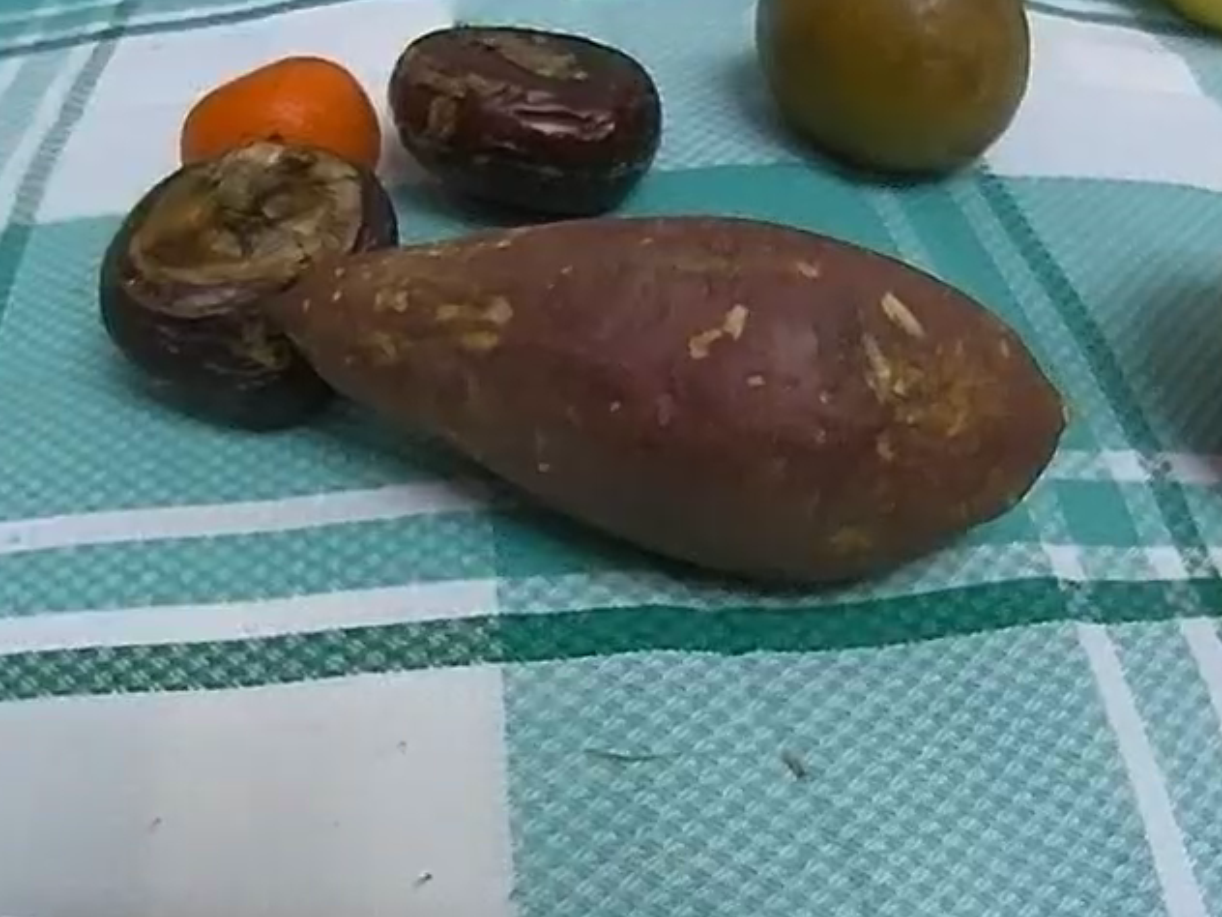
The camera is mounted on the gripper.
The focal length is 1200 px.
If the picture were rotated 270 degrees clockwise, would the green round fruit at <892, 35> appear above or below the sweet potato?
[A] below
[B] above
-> B
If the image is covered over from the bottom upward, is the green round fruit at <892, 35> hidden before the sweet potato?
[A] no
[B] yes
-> A
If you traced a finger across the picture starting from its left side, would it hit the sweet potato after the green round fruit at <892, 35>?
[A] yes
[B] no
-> B
